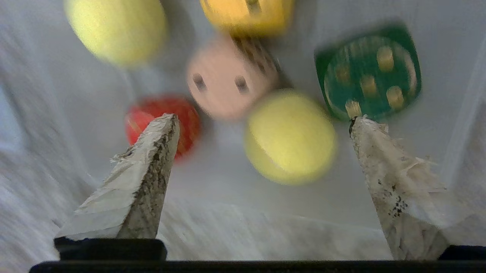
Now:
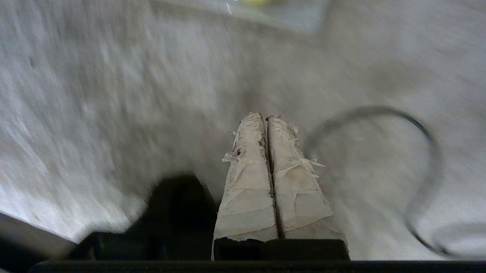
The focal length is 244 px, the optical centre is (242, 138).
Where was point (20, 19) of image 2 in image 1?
[46, 186]
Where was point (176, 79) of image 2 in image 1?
[212, 242]
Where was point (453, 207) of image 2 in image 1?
out of view
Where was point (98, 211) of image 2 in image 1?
out of view
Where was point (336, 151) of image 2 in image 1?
out of view
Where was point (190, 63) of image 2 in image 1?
[226, 225]
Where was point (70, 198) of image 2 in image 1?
out of view
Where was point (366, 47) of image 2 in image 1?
out of view
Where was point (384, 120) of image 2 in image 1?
out of view
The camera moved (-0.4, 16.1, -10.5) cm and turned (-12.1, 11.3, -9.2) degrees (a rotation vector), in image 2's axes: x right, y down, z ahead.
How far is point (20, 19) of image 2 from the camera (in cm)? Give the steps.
Same point in image 1: (46, 186)
Lens distortion: small
With the camera's turn undone = (46, 186) rotated by (12.1, -11.3, 9.2) degrees = (-50, 96)
Disparity in y = 96 - 19 = 77 px
Pixels from centre = 96 - 138 = -42 px
Depth = (focal length * move down - pixels from centre * move ahead) / disparity = (244 * 16.1 - (-42) * (-10.5)) / 77 = (3928.4 - 441) / 77 = 3487.4 / 77 = 45.3 cm
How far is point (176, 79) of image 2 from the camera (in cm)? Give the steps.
Same point in image 1: (212, 242)
Lens distortion: small
With the camera's turn undone = (212, 242) rotated by (12.1, -11.3, 9.2) degrees = (153, 179)
Disparity in y = 179 - 79 = 100 px
Pixels from centre = 179 - 138 = 41 px
Depth = (focal length * move down - pixels from centre * move ahead) / disparity = (244 * 16.1 - 41 * (-10.5)) / 100 = (3928.4 - (-430.5)) / 100 = 4358.9 / 100 = 43.6 cm
